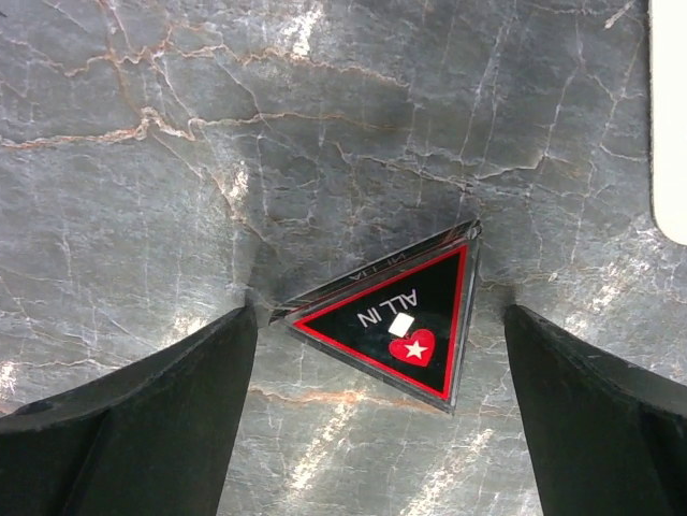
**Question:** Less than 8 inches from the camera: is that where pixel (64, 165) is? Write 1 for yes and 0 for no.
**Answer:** 1

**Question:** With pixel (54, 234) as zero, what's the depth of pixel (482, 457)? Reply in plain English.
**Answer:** Measured from the camera, pixel (482, 457) sits behind pixel (54, 234) by 1.3 inches.

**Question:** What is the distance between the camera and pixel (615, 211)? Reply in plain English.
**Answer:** Pixel (615, 211) has a depth from the camera of 5.0 inches.

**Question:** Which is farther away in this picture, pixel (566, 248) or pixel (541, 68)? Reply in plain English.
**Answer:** Measured from the camera, the farther of pixel (566, 248) and pixel (541, 68) is pixel (566, 248).

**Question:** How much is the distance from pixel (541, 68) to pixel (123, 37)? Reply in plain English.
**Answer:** Measured in 3D, the distance from pixel (541, 68) to pixel (123, 37) is 4.1 inches.

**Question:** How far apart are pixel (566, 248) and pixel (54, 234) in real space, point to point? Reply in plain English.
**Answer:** In the real scene, pixel (566, 248) and pixel (54, 234) are separated by 6.0 inches, point to point.

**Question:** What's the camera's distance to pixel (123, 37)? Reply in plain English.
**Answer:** The distance from the camera to pixel (123, 37) comes out to 4.7 inches.

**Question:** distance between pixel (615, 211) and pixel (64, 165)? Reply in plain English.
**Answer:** distance from pixel (615, 211) to pixel (64, 165) is roughly 6.2 inches

